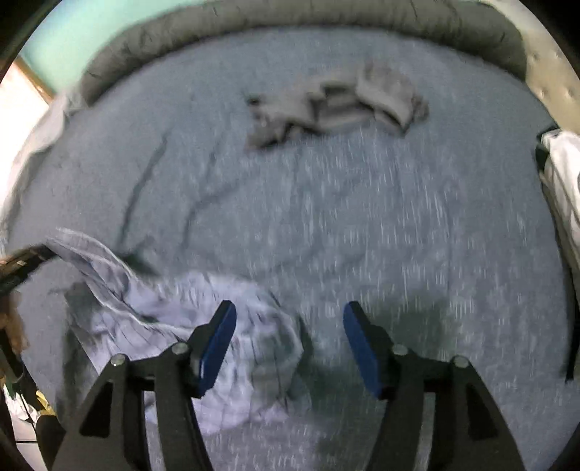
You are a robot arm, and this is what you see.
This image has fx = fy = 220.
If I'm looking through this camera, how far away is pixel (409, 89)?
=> 211 mm
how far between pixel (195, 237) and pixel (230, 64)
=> 397 mm
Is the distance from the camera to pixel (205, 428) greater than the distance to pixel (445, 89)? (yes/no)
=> no
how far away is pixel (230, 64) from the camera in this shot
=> 332 mm
